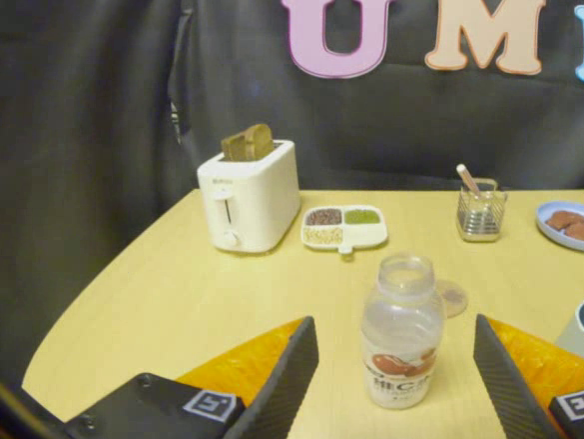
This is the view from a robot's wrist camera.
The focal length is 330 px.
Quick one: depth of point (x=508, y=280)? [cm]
The depth is 39.9 cm.
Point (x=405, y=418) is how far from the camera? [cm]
It's about 24.1 cm away.
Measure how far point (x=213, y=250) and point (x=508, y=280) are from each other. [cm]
I get 49.9 cm.
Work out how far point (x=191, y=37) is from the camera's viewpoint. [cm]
Looks like 78.9 cm.
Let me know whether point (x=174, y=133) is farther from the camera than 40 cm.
Yes.
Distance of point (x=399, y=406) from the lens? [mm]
It's 246 mm away.
